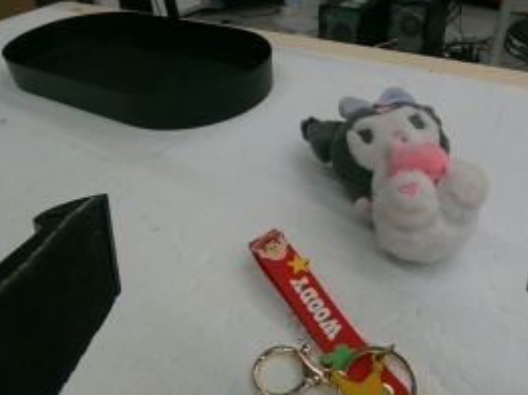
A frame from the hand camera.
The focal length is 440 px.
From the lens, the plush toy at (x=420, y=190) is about 7 inches away.
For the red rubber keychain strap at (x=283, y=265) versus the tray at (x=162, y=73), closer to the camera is the red rubber keychain strap.
